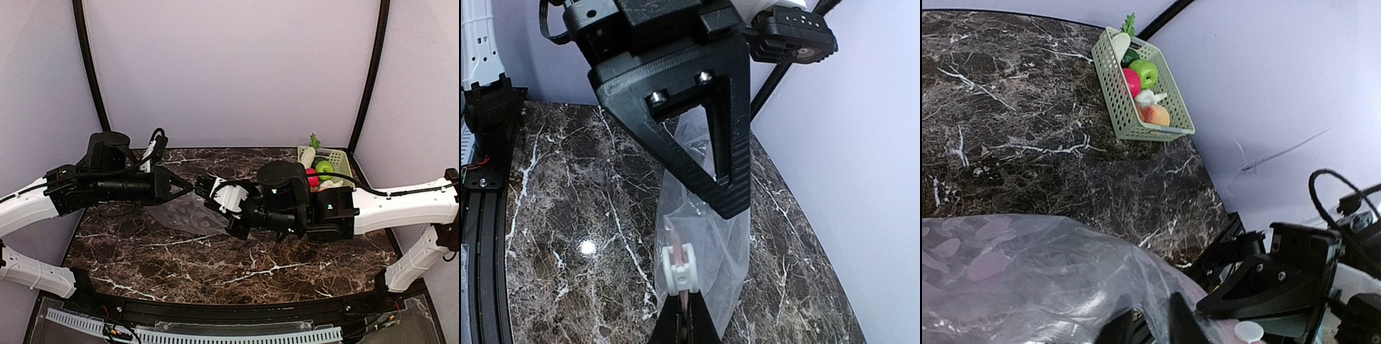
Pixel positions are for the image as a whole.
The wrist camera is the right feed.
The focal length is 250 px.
(1) I'm checking: the red apple at column 1131, row 81 further than 130 centimeters from the camera? Yes or no?
Solution: no
(2) need distance the red apple at column 1131, row 81 to the green apple at column 1147, row 71
Answer in cm.
Solution: It's about 6.9 centimeters.
(3) Tell me how far into the scene the spot at pixel column 958, row 198 sits, measured from the camera. Answer in cm.
Solution: Roughly 26.6 centimeters from the viewpoint.
(4) Work out how far the green basket at column 1137, row 133 is from the camera's viewpoint. Answer in cm.
Solution: About 52.8 centimeters from the camera.
(5) Straight-line distance, the spot at pixel column 1010, row 31 to the spot at pixel column 1346, row 171 in cm?
Solution: Around 93.7 centimeters, point to point.
(6) Does the spot at pixel column 1274, row 213 fall at a range of less than 49 centimeters from the camera? Yes or no?
Solution: no
(7) Looking at this photo, what's the depth of the food at column 1146, row 91 in cm?
Solution: Maybe 59.5 centimeters.
(8) In this picture, how far from the camera is the green apple at column 1147, row 71 in cm?
Solution: 56.6 centimeters or so.
